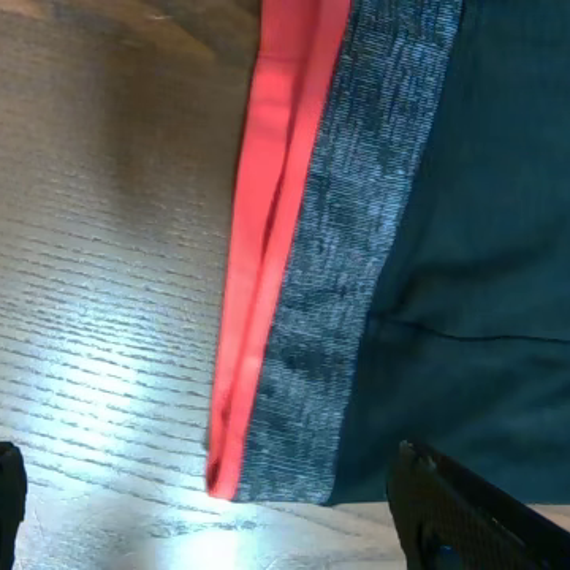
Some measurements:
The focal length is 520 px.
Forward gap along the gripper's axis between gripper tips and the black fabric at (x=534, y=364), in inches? 4.4 in or so.
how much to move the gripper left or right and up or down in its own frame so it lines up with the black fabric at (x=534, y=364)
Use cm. It's 13.9 cm right and 5.4 cm down.
